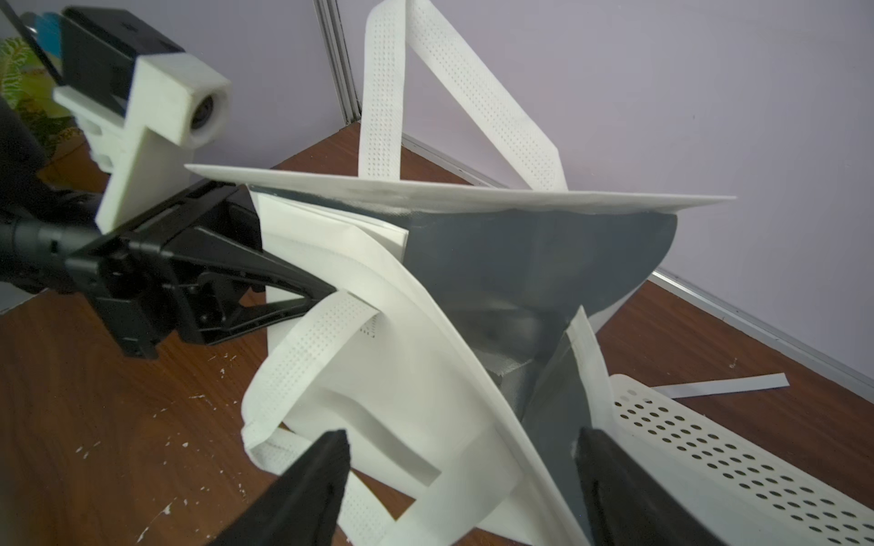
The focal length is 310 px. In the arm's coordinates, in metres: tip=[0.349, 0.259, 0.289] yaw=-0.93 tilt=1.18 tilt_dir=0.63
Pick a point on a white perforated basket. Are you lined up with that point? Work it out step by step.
White perforated basket: pixel (751, 474)
Spot straight below the gripper: (444, 527)
Offset right in the picture ~ 0.293 m
Offset up in the picture ~ 0.036 m
Picture right, in the arm's axes = (cos(yaw), sin(yaw)) = (cos(-0.93), sin(-0.93)) = (0.598, -0.802)
Picture up, in the arm's axes = (-sin(yaw), cos(yaw)) = (0.802, 0.598)
Move = offset right * picture right + offset up * picture up = 0.293 * (0.598, -0.802) + 0.036 * (0.802, 0.598) = (0.204, -0.213) m
New position = tip + move = (0.349, 0.259) + (0.204, -0.213) = (0.553, 0.046) m
Length of the move = sqrt(0.204**2 + (-0.213)**2) = 0.295 m
Lined up (within 0.02 m)? 0.295 >= 0.02, so no
